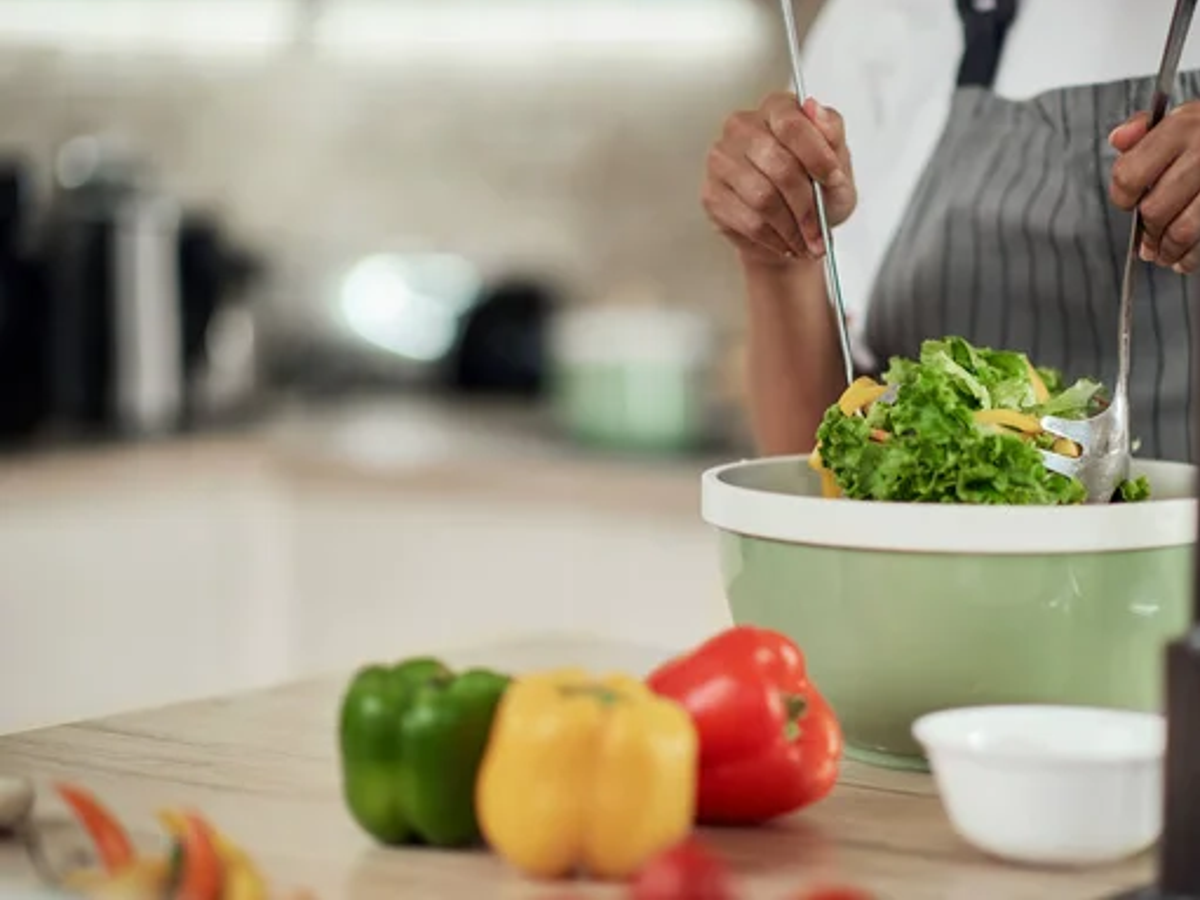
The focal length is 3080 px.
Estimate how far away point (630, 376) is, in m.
3.428
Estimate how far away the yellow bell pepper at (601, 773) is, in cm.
124.7
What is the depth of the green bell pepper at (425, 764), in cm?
129.5
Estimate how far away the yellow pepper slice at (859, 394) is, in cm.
148.9
